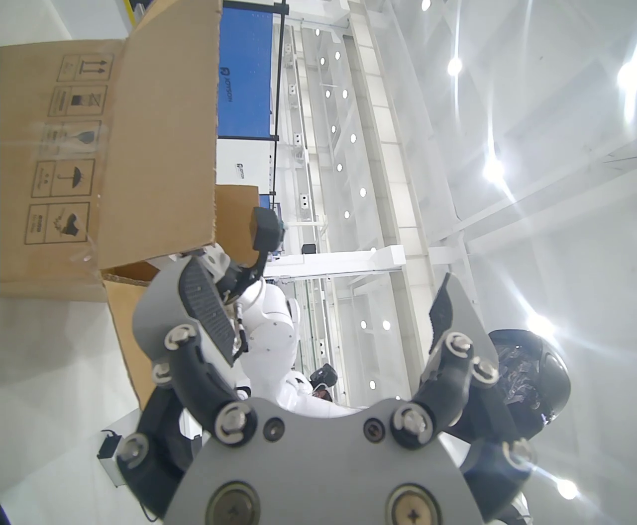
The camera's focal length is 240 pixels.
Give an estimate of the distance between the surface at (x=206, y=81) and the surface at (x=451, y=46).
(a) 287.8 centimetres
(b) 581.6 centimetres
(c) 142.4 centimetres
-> b
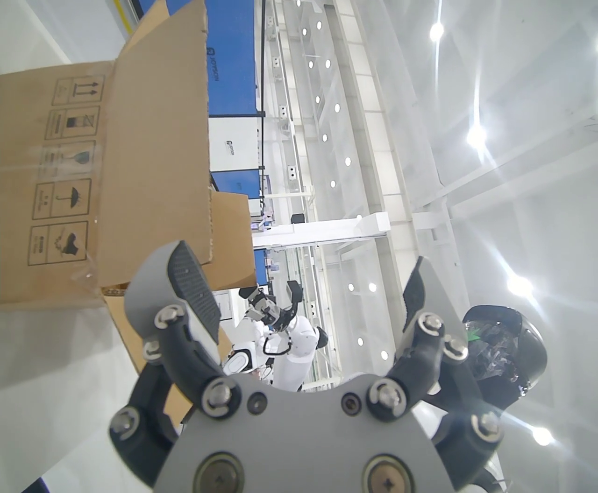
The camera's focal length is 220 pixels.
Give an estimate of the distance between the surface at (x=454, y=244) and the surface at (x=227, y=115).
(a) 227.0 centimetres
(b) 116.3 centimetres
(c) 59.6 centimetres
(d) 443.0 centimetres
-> d
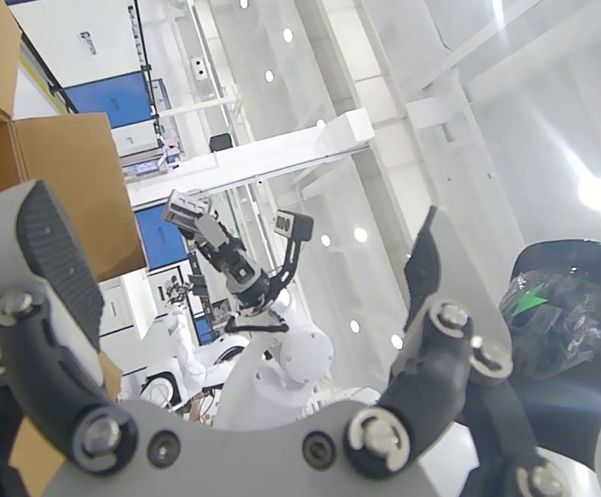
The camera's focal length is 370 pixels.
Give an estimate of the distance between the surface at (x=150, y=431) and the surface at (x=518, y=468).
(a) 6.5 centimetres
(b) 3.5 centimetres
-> a
